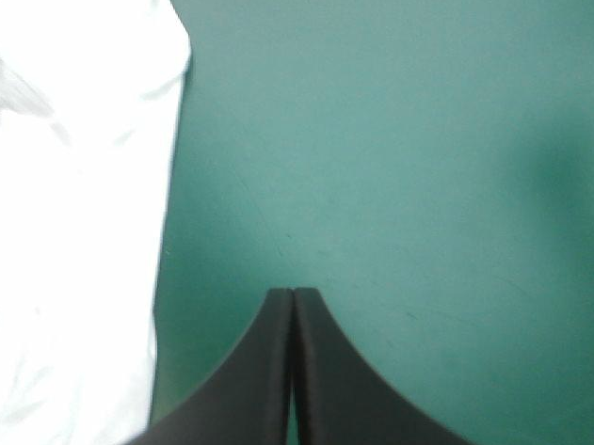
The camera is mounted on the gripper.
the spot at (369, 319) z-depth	0.31 m.
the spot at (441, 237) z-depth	0.33 m.
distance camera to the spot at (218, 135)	0.35 m.
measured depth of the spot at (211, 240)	0.33 m.
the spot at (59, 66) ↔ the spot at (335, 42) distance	0.21 m.
